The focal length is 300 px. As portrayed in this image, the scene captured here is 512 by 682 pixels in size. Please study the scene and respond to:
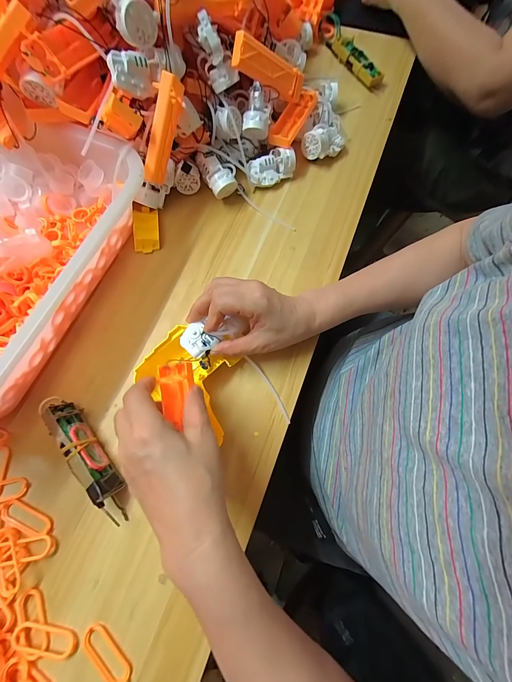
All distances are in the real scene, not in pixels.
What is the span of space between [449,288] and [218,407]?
25.7 centimetres

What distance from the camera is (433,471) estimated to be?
20.1 cm

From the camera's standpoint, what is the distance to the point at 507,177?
641 millimetres

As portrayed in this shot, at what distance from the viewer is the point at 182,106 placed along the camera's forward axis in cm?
35.2

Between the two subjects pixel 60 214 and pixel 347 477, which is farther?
pixel 60 214

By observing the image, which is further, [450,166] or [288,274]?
[450,166]

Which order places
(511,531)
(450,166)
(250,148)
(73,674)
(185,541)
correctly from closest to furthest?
1. (511,531)
2. (185,541)
3. (73,674)
4. (250,148)
5. (450,166)

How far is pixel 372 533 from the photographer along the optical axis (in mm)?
227

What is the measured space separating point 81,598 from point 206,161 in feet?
1.675

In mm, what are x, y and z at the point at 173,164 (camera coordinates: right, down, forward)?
(-110, -234, 399)

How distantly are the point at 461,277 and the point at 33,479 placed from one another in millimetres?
462

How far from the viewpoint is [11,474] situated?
0.314m

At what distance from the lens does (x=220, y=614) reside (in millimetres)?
185

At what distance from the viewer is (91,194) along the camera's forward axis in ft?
1.254

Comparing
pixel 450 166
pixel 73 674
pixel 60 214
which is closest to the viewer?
pixel 73 674

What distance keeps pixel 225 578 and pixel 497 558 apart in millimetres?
151

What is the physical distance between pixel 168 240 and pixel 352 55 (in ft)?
1.511

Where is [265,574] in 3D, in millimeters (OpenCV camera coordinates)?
(28, 694, 894)

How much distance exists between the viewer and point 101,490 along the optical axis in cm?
29.0

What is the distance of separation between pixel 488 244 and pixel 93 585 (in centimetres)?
48.6

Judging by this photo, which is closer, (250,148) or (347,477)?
(347,477)

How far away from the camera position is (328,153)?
1.473ft

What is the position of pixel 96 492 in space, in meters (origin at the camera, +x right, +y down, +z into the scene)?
(-0.153, 0.145, 0.288)
